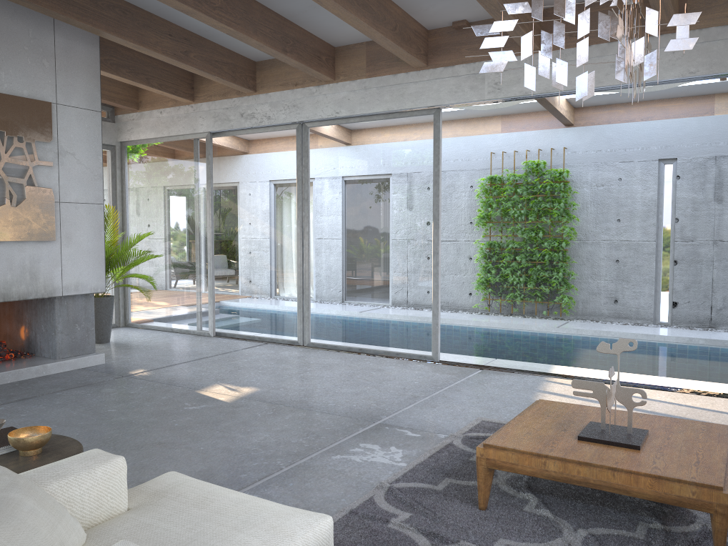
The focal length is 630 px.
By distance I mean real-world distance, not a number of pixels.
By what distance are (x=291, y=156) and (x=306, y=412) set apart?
3.83 m

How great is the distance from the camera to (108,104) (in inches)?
363

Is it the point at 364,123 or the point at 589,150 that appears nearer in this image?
the point at 364,123

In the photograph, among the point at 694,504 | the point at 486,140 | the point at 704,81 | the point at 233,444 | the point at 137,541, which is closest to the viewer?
the point at 137,541

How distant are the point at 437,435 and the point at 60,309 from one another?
14.0 ft

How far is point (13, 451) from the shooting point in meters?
2.83

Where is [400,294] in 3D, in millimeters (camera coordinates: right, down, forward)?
(410, 237, 7121)

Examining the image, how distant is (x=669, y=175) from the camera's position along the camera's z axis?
371 inches

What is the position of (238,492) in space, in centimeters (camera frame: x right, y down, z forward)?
(-54, 96, 276)

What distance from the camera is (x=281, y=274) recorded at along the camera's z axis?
315 inches

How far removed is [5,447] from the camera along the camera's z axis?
2810mm

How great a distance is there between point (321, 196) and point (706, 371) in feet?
15.4

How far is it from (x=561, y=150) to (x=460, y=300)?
3.04m

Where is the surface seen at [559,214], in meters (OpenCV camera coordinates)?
(3.11, -0.93, 10.09)

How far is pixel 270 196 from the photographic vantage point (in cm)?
803

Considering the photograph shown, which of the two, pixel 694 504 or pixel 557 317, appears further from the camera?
pixel 557 317

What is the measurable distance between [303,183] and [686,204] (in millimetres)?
5663

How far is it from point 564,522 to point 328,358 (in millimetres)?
4274

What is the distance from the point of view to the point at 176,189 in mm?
8790

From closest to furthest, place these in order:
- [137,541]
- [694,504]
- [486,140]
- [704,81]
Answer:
[137,541]
[694,504]
[704,81]
[486,140]

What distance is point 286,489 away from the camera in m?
3.49

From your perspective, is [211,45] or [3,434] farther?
[211,45]

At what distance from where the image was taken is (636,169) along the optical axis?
9.57 metres
